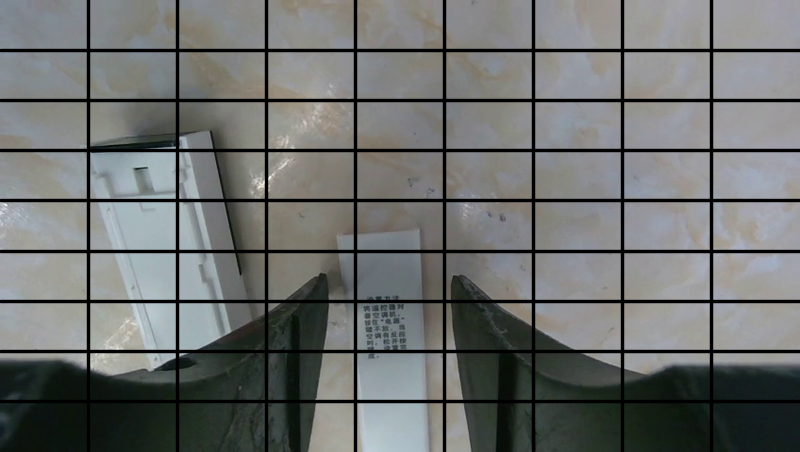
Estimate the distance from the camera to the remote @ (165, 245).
119 mm.

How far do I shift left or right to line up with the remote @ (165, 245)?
65 mm left.

